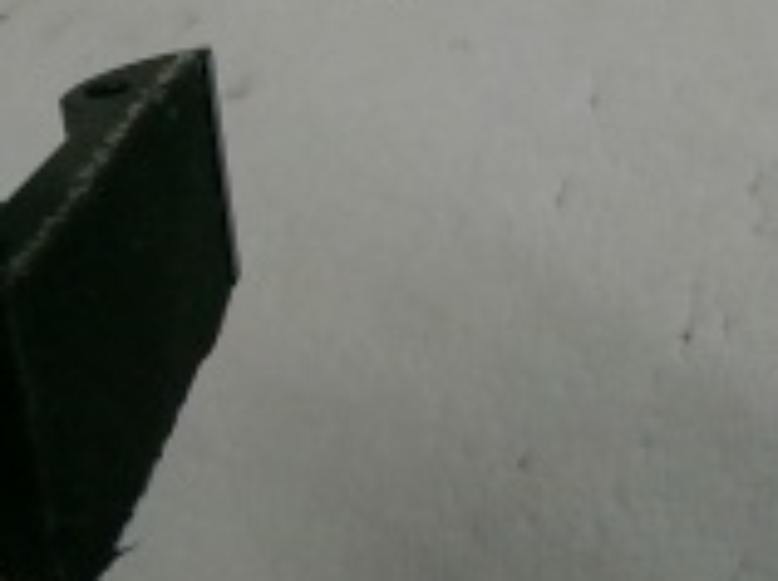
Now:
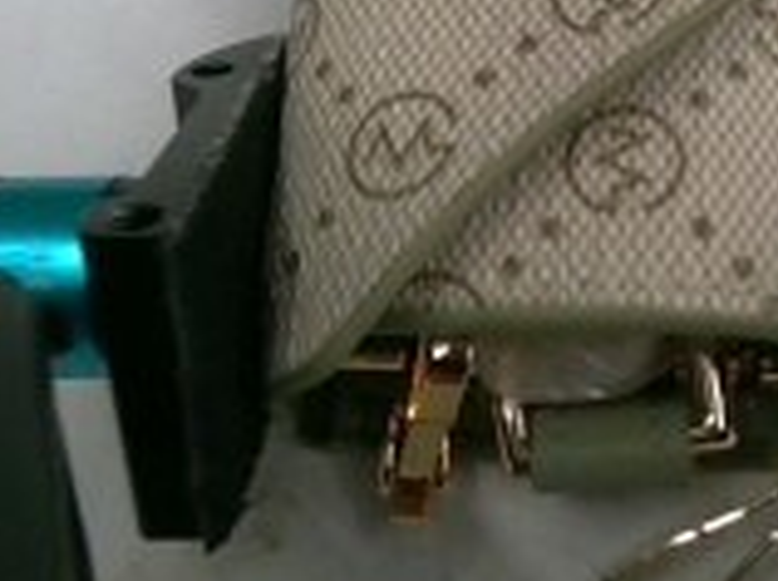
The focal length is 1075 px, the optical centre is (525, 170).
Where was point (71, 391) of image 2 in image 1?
on the gripper
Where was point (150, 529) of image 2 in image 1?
on the gripper
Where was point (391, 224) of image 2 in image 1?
out of view
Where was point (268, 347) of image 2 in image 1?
on the gripper
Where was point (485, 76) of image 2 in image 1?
out of view
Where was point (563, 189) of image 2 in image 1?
out of view
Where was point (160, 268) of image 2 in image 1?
on the gripper
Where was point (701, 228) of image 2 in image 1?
out of view
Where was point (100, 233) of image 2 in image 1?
on the gripper
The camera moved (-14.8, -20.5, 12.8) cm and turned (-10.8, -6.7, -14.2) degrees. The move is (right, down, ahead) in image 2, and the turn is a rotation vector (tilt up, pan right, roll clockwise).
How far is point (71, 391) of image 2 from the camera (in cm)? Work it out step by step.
Same point in image 1: it moves with the camera, so can't triangulate
Depth ≈ 9.0 cm
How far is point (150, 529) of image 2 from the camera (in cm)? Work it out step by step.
Same point in image 1: it moves with the camera, so can't triangulate
Depth ≈ 7.2 cm
